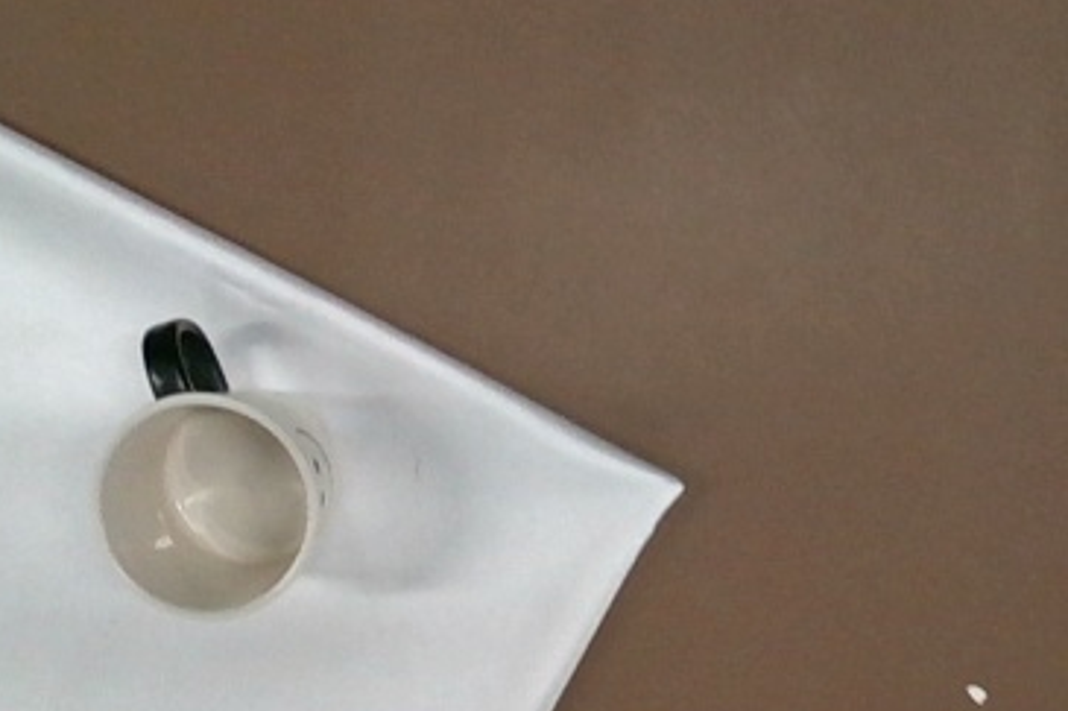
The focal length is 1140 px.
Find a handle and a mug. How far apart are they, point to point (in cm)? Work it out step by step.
Handle: pixel (182, 361), depth ≈ 48.3 cm
Mug: pixel (215, 478), depth ≈ 55.0 cm
Offset across the image ≈ 5.1 cm
Depth offset = 55.0 - 48.3 = 6.7 cm
Distance = sqrt(offset across the image^2 + depth offset^2) = sqrt(5.1^2 + 6.7^2) = 8.4 cm
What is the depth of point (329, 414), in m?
0.546
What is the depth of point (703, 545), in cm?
56.1
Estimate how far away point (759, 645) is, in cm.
56.7
